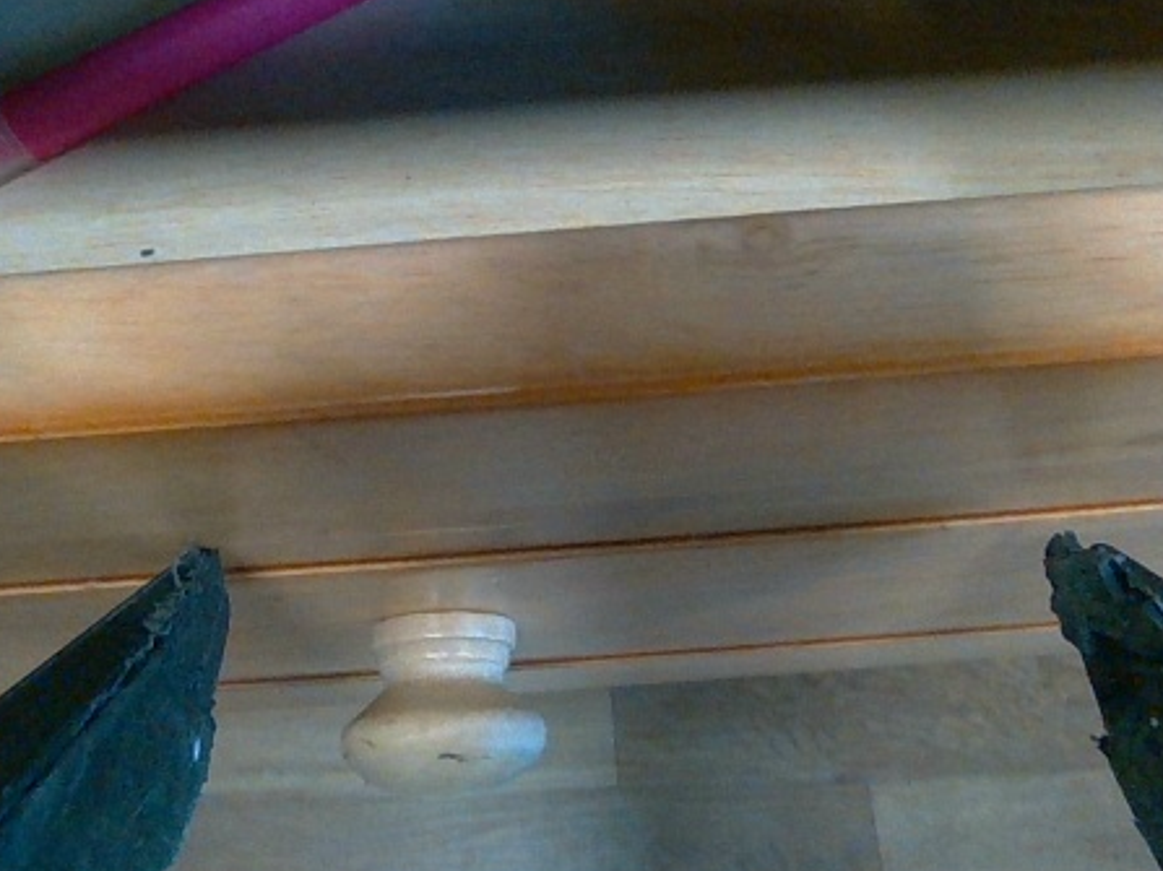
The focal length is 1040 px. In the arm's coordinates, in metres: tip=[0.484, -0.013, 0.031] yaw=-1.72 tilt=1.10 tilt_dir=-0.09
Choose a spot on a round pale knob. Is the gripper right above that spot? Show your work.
Round pale knob: at (446, 698)
Going straight down, the gripper lands at: (626, 567)
Gap right in the image ≈ -0.020 m
Gap up in the image ≈ -0.008 m
Image right, in the arm's axes = (cos(yaw), sin(yaw)) = (cos(-1.72), sin(-1.72)) = (-0.149, -0.989)
Image up, in the arm's axes = (-sin(yaw), cos(yaw)) = (0.989, -0.149)
Move = gap right * image right + gap up * image up = -0.020 * (-0.149, -0.989) + (-0.008) * (0.989, -0.149) = (-0.005, 0.021) m
Goal = tip + move = (0.484, -0.013) + (-0.005, 0.021) = (0.479, 0.008) m
Length of the move = sqrt((-0.005)^2 + 0.021^2) = 0.022 m
Lined up (within 0.02 m)? 0.022 >= 0.02, so no
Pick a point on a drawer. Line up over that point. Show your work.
Drawer: at (545, 326)
Going straight down, the gripper lands at: (626, 567)
Gap right in the image ≈ -0.004 m
Gap up in the image ≈ 0.005 m
Image right, in the arm's axes = (cos(yaw), sin(yaw)) = (cos(-1.72), sin(-1.72)) = (-0.149, -0.989)
Image up, in the arm's axes = (-sin(yaw), cos(yaw)) = (0.989, -0.149)
Move = gap right * image right + gap up * image up = -0.004 * (-0.149, -0.989) + 0.005 * (0.989, -0.149) = (0.006, 0.003) m
Goal = tip + move = (0.484, -0.013) + (0.006, 0.003) = (0.490, -0.010) m
Length of the move = sqrt(0.006^2 + 0.003^2) = 0.007 m
Lined up to begin with (within 0.02 m)? 0.007 < 0.02, so yes
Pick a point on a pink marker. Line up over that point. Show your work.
Pink marker: at (141, 71)
Going straight down, the gripper lands at: (626, 567)
Gap right in the image ≈ -0.093 m
Gap up in the image ≈ 0.118 m
Image right, in the arm's axes = (cos(yaw), sin(yaw)) = (cos(-1.72), sin(-1.72)) = (-0.149, -0.989)
Image up, in the arm's axes = (-sin(yaw), cos(yaw)) = (0.989, -0.149)
Move = gap right * image right + gap up * image up = -0.093 * (-0.149, -0.989) + 0.118 * (0.989, -0.149) = (0.131, 0.074) m
Goal = tip + move = (0.484, -0.013) + (0.131, 0.074) = (0.615, 0.061) m
Length of the move = sqrt(0.131^2 + 0.074^2) = 0.150 m
Lined up to begin with (within 0.02 m)? 0.150 >= 0.02, so no
